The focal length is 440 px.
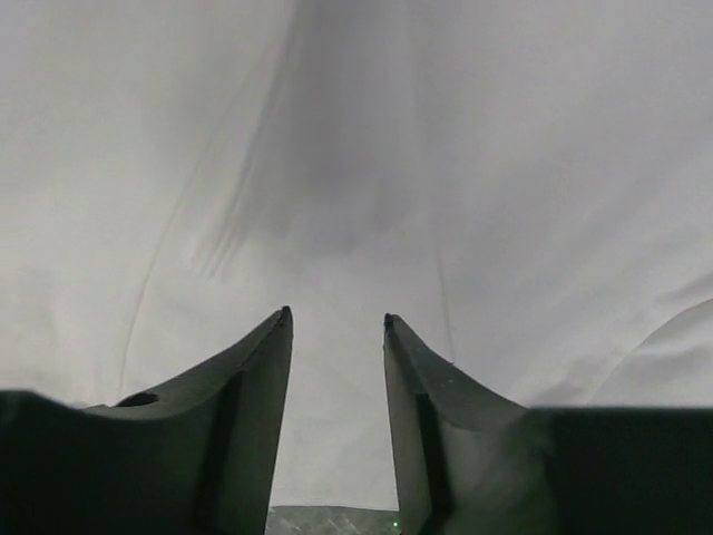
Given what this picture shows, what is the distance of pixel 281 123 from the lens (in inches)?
6.29

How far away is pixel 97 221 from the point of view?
165 mm

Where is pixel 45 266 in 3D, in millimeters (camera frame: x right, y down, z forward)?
(-122, -1, 170)

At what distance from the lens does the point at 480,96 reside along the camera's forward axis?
0.552 feet

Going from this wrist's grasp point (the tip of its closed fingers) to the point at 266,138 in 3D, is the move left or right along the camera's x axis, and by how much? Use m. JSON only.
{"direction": "left", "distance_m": 0.027}

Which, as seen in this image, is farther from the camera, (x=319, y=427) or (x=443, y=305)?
(x=319, y=427)

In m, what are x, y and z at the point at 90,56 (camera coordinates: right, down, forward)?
(-0.085, -0.069, 0.138)

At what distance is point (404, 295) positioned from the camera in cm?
21.0

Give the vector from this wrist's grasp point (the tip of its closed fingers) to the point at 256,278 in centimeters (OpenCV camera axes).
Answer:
(-3.7, -1.4, 4.1)

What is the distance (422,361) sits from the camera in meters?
0.10

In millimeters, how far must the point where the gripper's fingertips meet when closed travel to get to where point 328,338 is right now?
68

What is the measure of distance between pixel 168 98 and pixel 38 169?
53 mm

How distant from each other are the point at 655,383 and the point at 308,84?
254 millimetres

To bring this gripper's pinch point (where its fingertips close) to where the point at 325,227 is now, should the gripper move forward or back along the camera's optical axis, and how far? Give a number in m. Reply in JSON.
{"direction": "forward", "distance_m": 0.036}

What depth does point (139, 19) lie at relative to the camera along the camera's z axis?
5.35 inches

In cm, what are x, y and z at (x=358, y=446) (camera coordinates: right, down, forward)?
(0.2, 10.6, 26.2)

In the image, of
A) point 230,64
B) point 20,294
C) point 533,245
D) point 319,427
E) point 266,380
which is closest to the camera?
point 266,380

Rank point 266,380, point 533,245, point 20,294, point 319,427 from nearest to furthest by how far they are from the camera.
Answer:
1. point 266,380
2. point 20,294
3. point 533,245
4. point 319,427

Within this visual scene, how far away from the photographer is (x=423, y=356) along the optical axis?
4.07 inches

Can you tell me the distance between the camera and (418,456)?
2.68 inches

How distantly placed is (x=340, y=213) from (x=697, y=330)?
0.22m

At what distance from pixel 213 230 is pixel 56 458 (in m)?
0.14

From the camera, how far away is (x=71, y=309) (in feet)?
0.60

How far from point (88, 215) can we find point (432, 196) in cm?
13.7

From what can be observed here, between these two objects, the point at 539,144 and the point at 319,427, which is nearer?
the point at 539,144

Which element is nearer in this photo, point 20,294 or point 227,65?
point 227,65

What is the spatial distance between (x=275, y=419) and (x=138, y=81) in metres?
0.12
